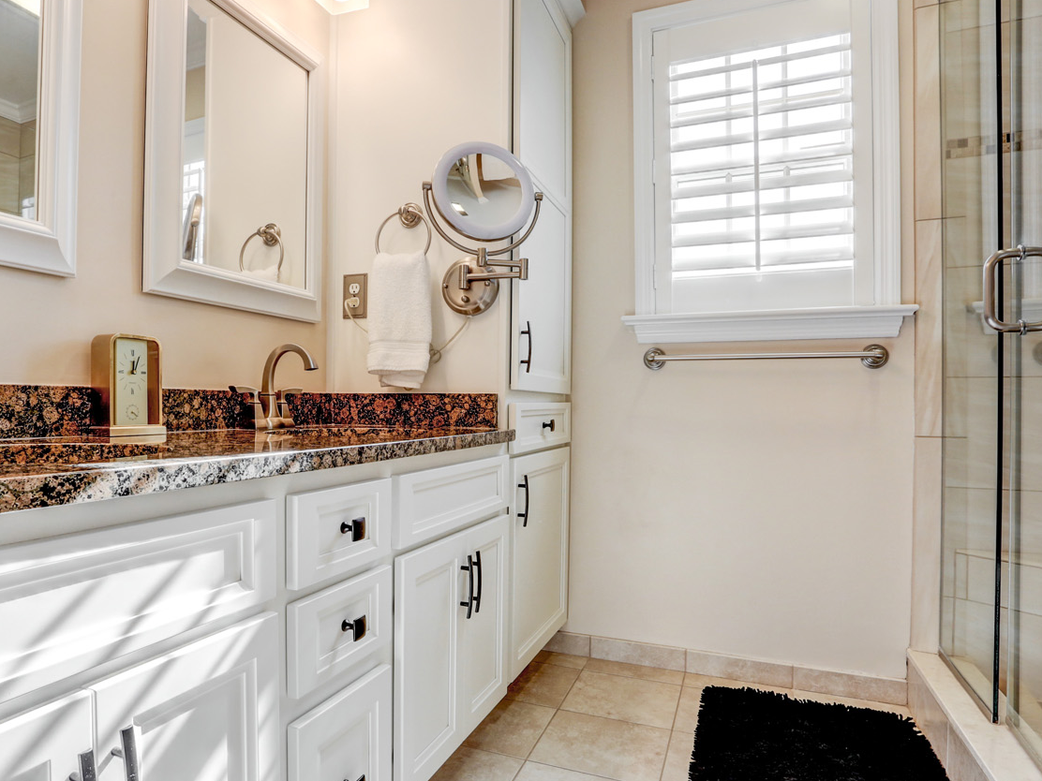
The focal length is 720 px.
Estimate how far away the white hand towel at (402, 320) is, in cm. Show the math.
Endpoints: (401, 253), (398, 387)
Real size ≈ 35.8 cm
Apparent size = √((401 − 398)² + (387 − 253)²) = 134 px
Depth = focal length × real size ÷ apparent size = 720 × 35.8 ÷ 134 = 192.4 cm
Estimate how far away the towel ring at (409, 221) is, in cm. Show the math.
Endpoints: (375, 235), (431, 235)
Real size ≈ 15.5 cm
Apparent size = 431 − 375 = 56 px
Depth = focal length × real size ÷ apparent size = 720 × 15.5 ÷ 56 = 199.3 cm
